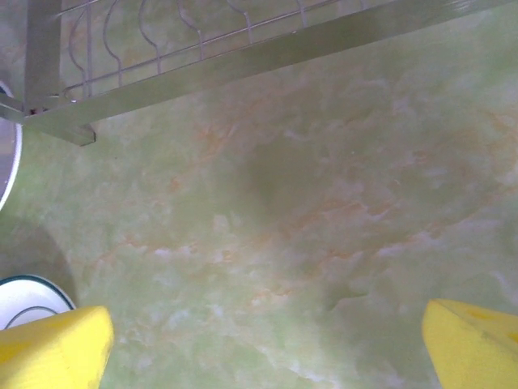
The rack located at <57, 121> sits 25 cm from the gripper's fingertips.
